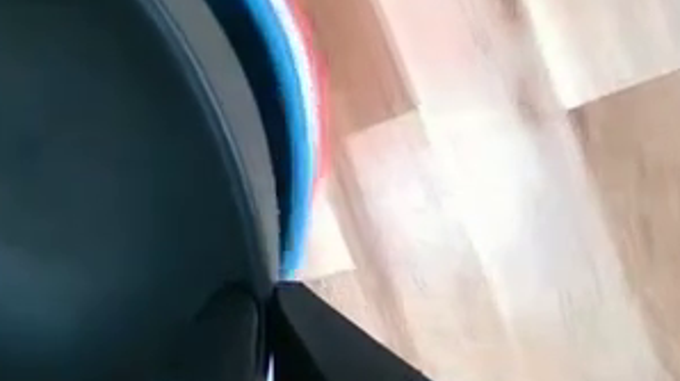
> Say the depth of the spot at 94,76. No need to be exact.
14 centimeters
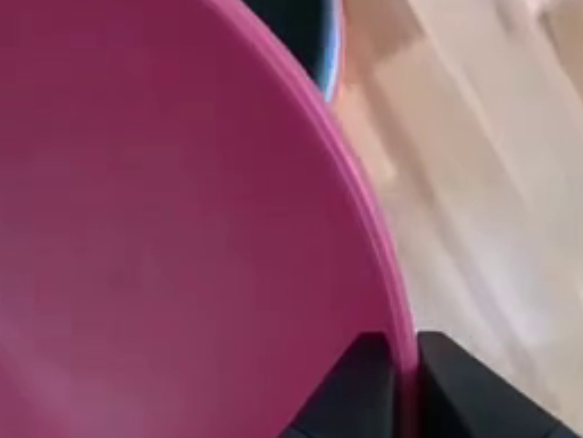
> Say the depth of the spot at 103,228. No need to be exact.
14 centimeters
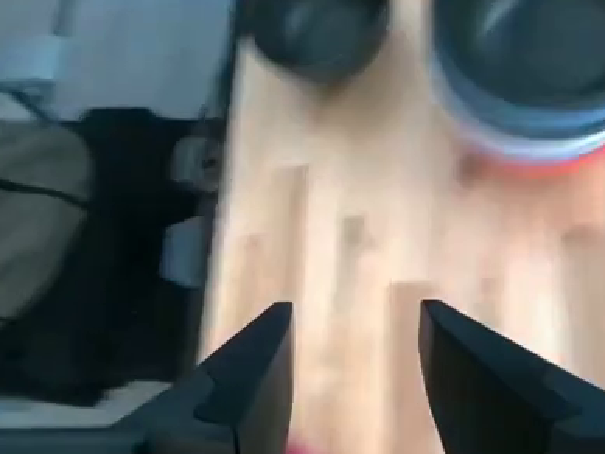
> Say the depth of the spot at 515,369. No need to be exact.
7 centimeters
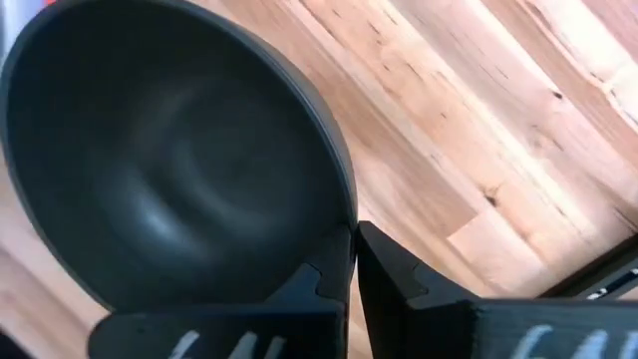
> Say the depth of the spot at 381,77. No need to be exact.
25 centimeters
